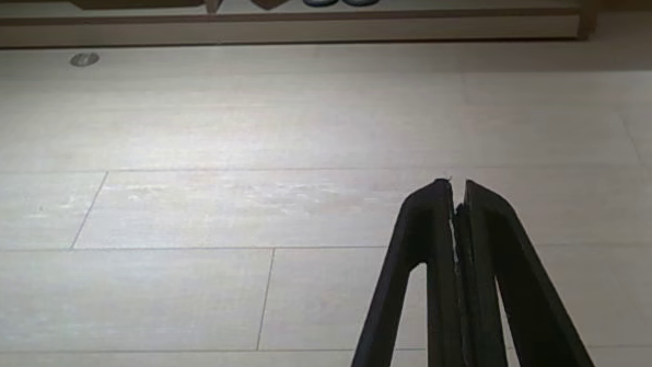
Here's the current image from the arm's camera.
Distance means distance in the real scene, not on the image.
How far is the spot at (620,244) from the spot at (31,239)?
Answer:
0.91 m.
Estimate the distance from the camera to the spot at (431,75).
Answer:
1.46 m.
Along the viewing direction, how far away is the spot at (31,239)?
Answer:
1.15 m.
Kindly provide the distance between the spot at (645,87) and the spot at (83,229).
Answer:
1.07 m.
